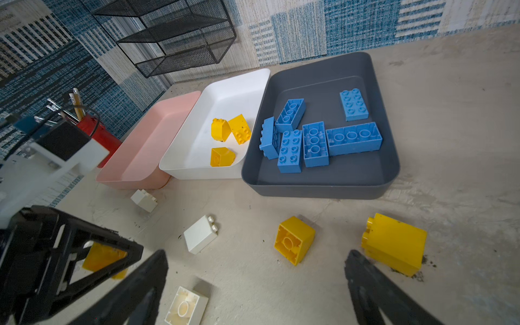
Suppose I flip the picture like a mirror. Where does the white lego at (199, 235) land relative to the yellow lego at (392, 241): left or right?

right

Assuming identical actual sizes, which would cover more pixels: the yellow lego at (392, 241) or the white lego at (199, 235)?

the yellow lego

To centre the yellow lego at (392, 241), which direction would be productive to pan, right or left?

right

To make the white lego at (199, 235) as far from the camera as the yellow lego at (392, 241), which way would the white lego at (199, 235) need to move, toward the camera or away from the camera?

toward the camera

